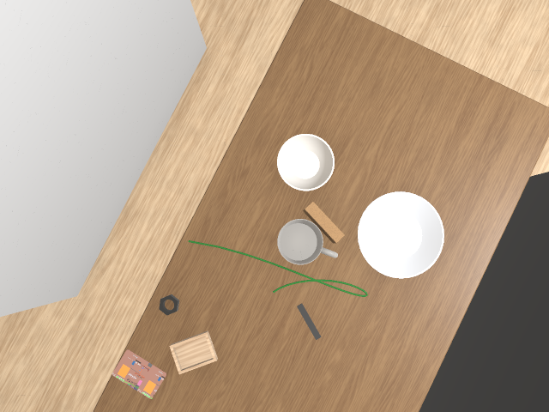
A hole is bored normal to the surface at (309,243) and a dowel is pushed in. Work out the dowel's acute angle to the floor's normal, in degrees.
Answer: 0°
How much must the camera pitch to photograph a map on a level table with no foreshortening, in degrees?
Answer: 4°
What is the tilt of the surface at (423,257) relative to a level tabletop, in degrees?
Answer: 35°
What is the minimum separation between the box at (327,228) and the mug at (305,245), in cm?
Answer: 0.6 cm
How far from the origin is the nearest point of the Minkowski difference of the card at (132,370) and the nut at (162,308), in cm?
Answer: 9.2 cm
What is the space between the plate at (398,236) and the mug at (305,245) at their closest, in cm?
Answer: 4.5 cm
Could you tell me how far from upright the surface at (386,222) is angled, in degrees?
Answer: 90°
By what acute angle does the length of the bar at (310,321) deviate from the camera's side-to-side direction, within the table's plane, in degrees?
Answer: 60°
